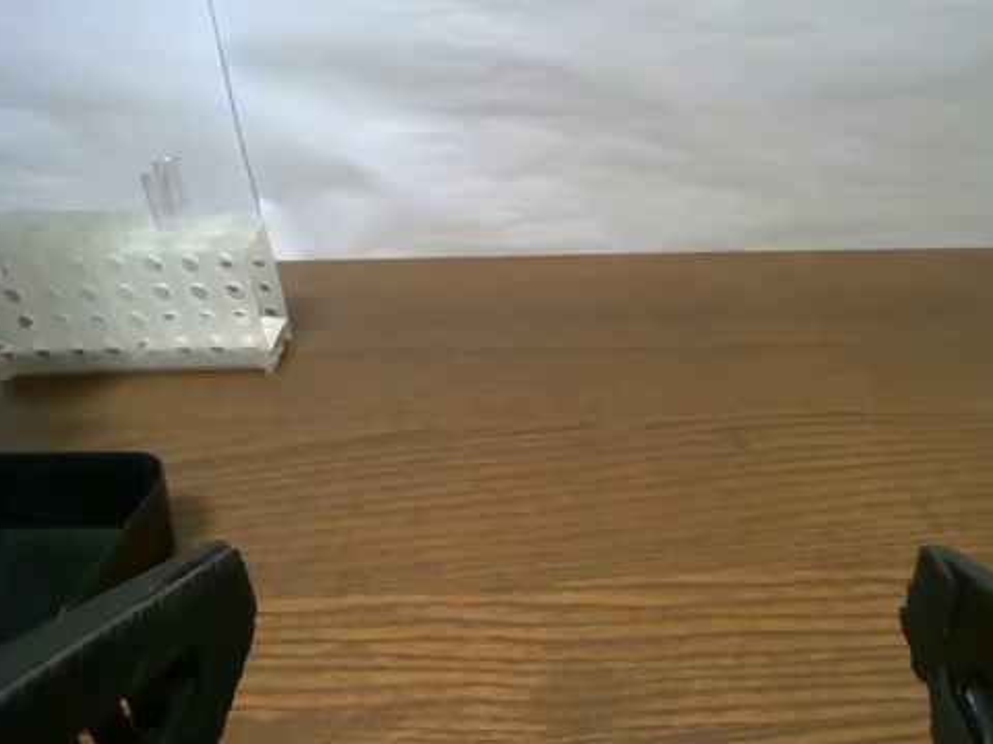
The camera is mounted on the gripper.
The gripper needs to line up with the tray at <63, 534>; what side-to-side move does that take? 25.7cm to the left
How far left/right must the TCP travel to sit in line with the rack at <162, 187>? 26.8cm to the left
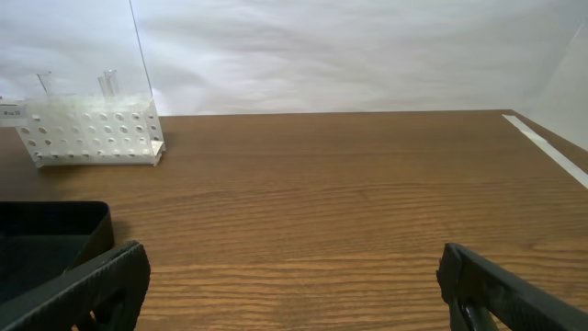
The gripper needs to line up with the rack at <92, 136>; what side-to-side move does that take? 29.6cm to the left
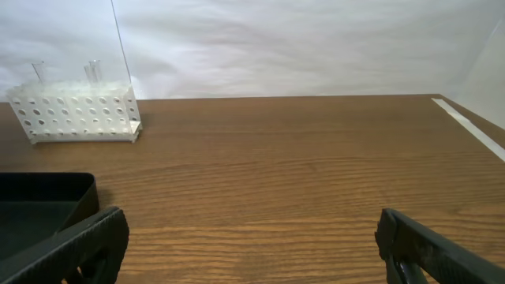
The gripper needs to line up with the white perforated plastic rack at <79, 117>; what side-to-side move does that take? 29.6cm to the left
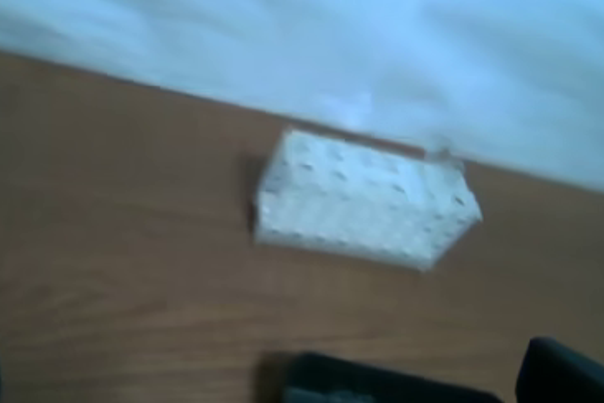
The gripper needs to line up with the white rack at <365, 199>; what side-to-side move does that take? 7.2cm to the right
